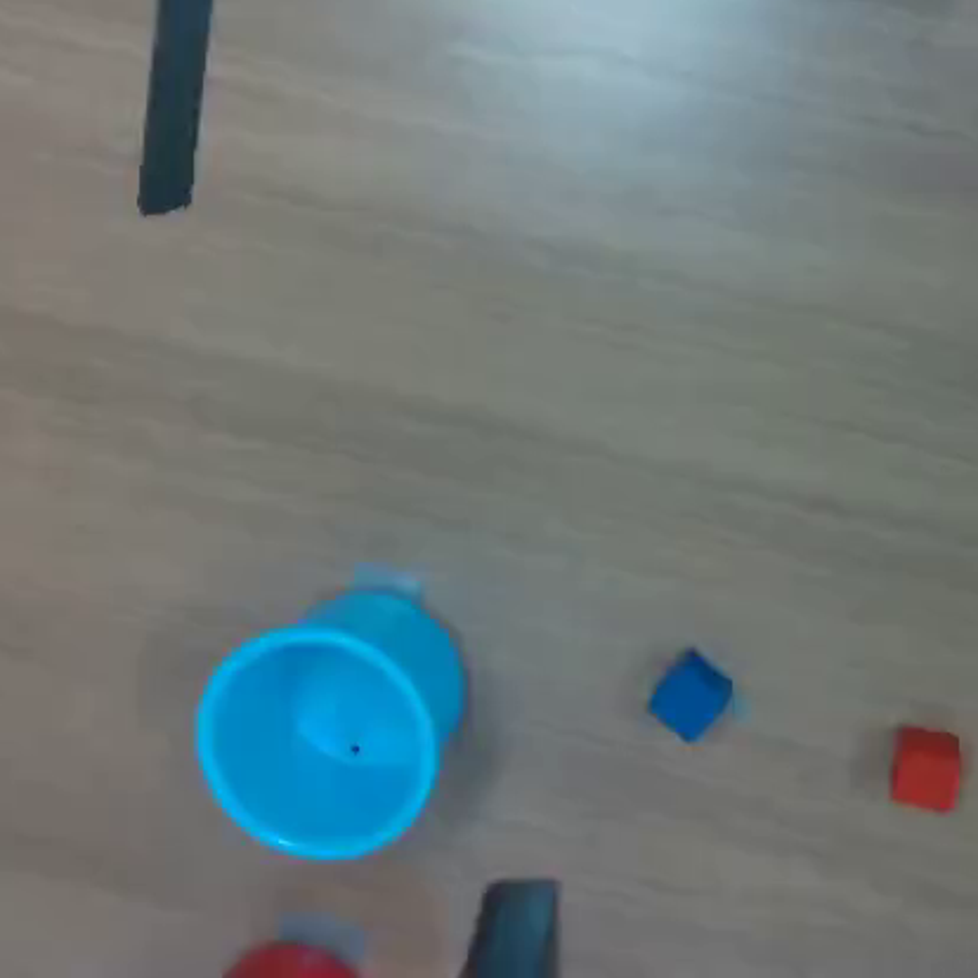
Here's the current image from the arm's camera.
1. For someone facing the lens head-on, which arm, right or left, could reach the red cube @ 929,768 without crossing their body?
left
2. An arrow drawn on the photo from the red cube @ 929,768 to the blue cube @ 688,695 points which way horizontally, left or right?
left
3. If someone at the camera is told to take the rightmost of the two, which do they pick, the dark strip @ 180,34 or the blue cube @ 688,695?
the blue cube
